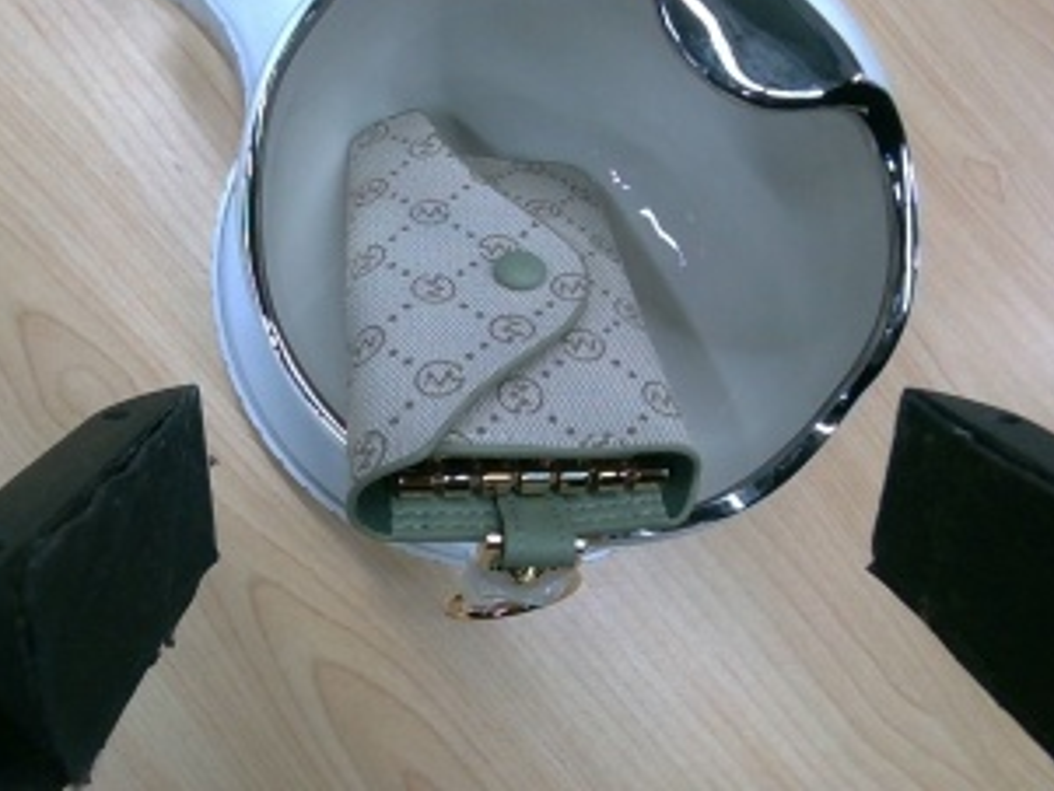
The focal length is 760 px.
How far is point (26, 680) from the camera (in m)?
0.060
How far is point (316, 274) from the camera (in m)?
0.163
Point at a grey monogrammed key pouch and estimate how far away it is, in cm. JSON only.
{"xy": [516, 421], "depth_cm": 13.1}
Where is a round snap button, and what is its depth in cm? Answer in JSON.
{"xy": [519, 271], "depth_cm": 15.0}
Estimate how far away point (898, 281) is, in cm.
13.8
